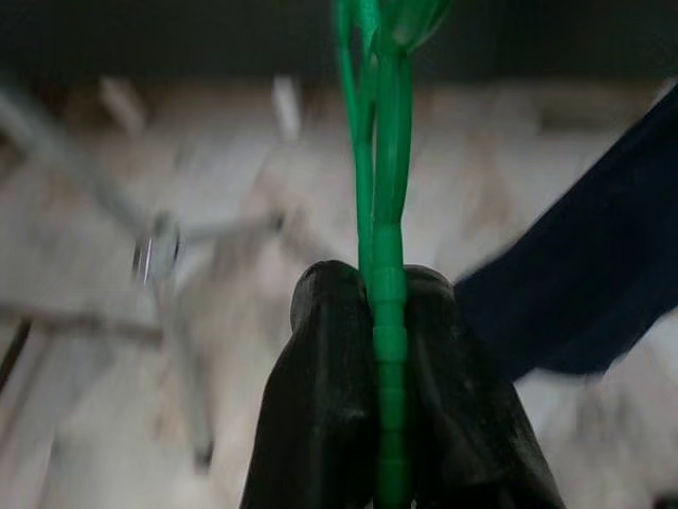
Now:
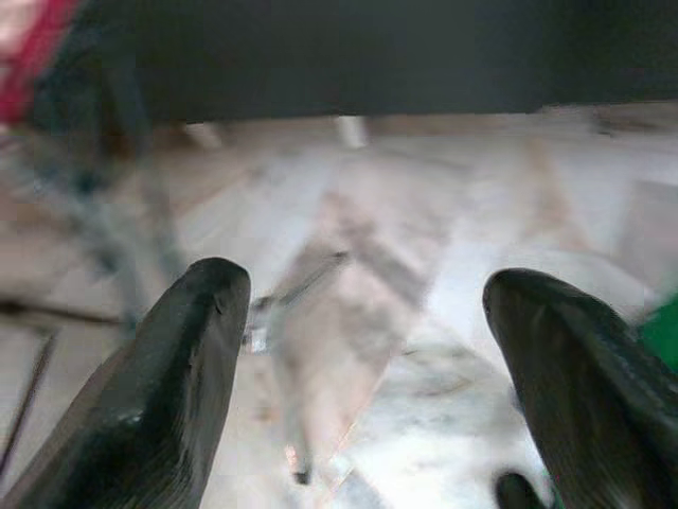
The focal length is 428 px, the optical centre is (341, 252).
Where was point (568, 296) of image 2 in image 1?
on the gripper
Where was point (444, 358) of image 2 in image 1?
hidden
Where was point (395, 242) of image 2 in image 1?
[328, 232]
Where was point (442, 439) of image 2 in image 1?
hidden
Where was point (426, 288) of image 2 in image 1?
hidden
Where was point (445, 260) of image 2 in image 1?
hidden
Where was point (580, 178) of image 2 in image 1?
[524, 174]
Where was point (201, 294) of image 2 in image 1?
on the gripper
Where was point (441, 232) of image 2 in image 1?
hidden
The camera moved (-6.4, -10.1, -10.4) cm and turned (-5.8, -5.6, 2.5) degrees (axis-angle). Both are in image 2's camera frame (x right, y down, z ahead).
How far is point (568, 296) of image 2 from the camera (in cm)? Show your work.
Same point in image 1: it moves with the camera, so can't triangulate
Depth by eye ≈ 7.6 cm
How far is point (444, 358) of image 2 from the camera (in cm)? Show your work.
Same point in image 1: hidden, so can't triangulate
Depth by eye ≈ 82.7 cm
